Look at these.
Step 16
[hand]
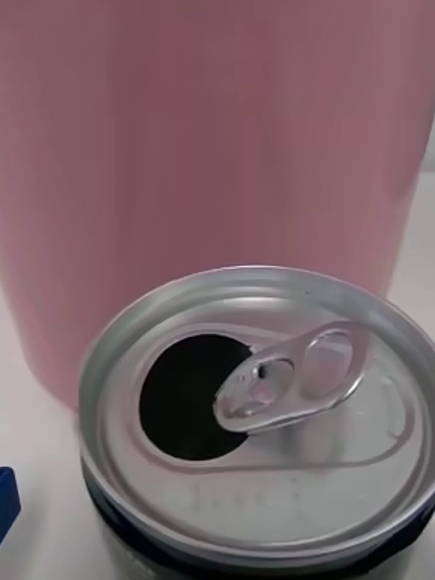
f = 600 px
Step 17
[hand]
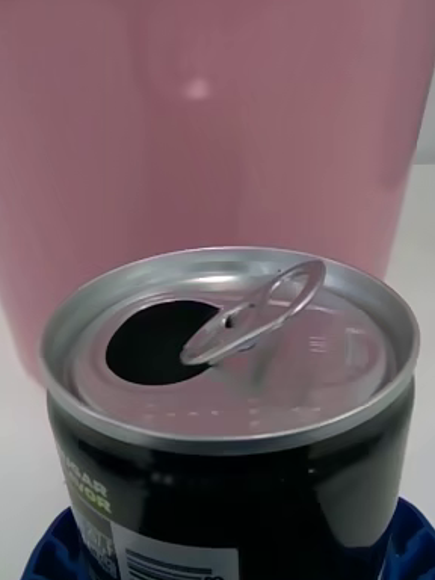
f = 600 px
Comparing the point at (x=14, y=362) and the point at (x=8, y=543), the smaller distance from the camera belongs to the point at (x=8, y=543).
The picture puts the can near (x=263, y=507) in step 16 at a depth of 7.0 cm.
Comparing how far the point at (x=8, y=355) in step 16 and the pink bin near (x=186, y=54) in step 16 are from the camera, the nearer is the pink bin near (x=186, y=54) in step 16.
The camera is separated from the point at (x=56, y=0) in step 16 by 11.6 cm.
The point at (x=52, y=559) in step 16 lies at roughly 17.0 cm from the camera.
